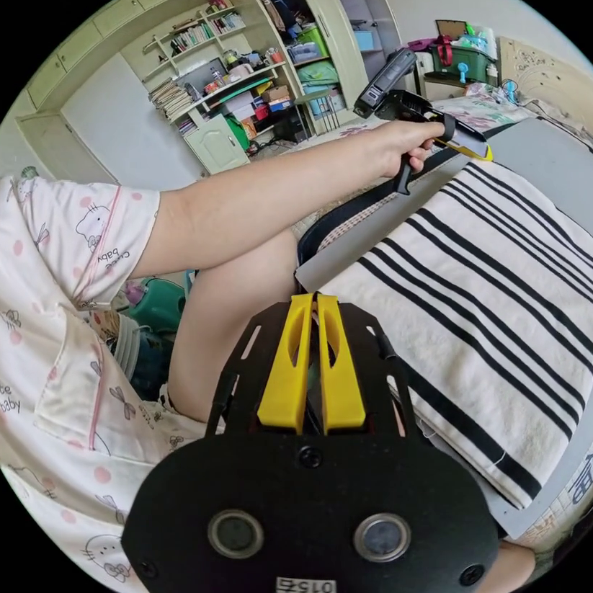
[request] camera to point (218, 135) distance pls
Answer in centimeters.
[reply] 231.1 cm
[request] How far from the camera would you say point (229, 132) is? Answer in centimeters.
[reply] 235.1 cm
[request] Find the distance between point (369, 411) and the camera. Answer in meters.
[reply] 0.058 m
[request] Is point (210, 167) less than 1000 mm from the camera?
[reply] nope
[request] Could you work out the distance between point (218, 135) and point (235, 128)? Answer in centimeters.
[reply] 32.1 cm
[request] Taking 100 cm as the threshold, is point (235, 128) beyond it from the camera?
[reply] yep
